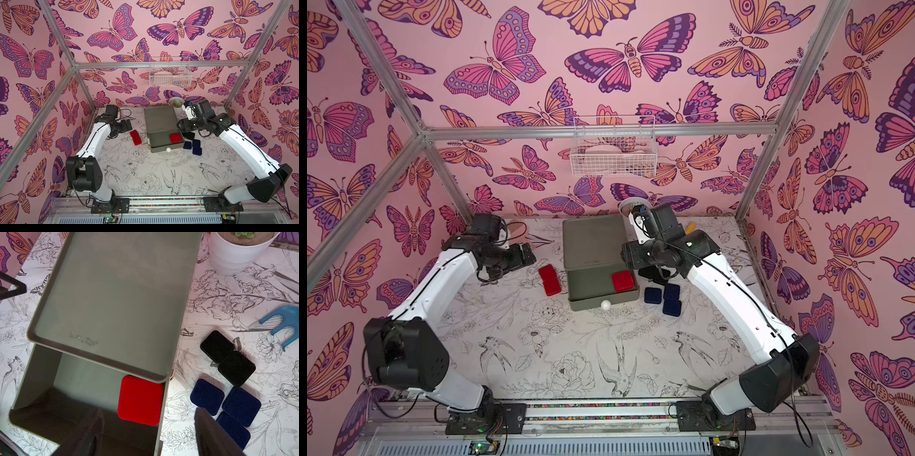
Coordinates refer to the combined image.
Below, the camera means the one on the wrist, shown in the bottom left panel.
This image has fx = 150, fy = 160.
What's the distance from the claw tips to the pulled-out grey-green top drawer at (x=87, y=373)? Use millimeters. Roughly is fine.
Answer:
180 mm
